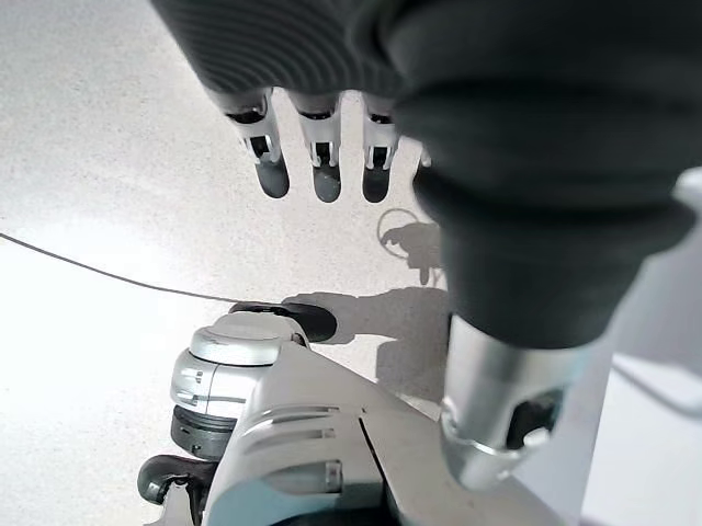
the surface at (312, 278) z distance from camera ... 65.1 cm
range the surface at (312, 278) to the surface at (392, 204) ... 22.9 cm
the surface at (64, 24) distance from viewpoint ... 56.0 cm
Euclidean the surface at (64, 24)–the surface at (420, 310) ... 79.9 cm
depth at the surface at (155, 367) ... 56.5 cm
